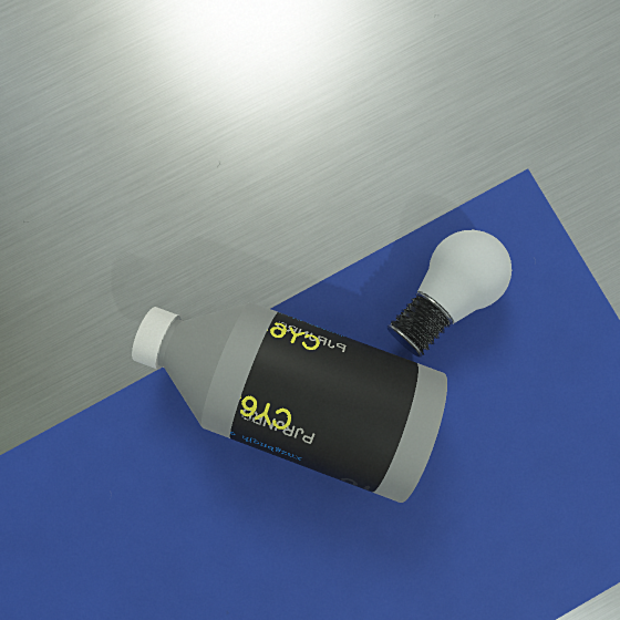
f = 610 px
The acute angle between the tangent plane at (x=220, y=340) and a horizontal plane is 39 degrees.
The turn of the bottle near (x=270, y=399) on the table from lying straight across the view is 20 degrees.
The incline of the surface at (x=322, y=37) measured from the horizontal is 0 degrees.
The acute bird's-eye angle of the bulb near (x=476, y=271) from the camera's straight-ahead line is 46 degrees.
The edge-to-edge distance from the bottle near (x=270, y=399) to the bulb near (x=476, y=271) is 6 mm.
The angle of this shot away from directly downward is 6 degrees.
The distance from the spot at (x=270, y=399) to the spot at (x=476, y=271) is 124 mm.
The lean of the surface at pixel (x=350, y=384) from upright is 69 degrees.
